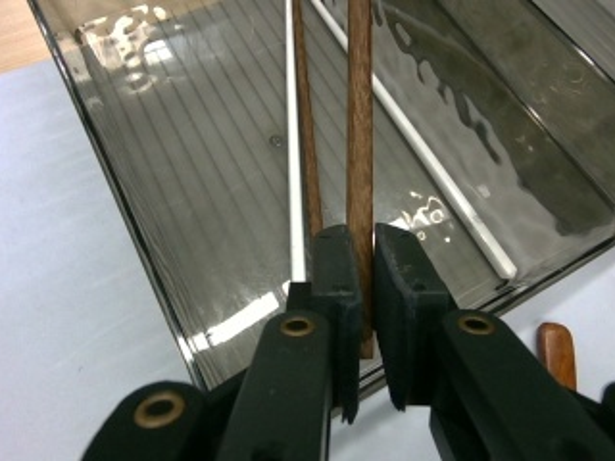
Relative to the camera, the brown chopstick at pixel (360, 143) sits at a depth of 0.092 m.
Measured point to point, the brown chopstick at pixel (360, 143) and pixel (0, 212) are 0.206 m apart.
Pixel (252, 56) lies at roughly 0.256 m from the camera.
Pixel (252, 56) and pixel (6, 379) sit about 0.209 m from each other.
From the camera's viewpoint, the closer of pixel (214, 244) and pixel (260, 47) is pixel (214, 244).
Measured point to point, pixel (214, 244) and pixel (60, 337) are 0.080 m apart.
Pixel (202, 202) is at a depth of 0.220 m.
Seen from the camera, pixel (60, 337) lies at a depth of 0.194 m.
